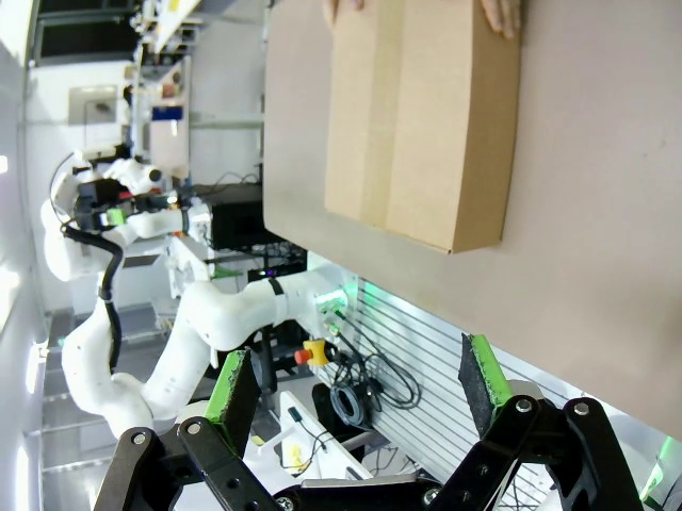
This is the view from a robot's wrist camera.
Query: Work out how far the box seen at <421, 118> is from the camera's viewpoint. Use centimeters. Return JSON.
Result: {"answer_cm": 40.7}
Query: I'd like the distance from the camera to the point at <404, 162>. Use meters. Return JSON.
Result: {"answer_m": 0.442}
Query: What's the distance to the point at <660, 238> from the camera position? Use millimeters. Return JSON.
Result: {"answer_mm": 295}
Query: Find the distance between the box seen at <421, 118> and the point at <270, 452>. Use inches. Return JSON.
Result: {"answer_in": 41.4}
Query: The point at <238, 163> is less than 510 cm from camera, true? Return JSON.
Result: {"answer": true}
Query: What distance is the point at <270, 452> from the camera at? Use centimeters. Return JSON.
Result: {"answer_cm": 108.6}
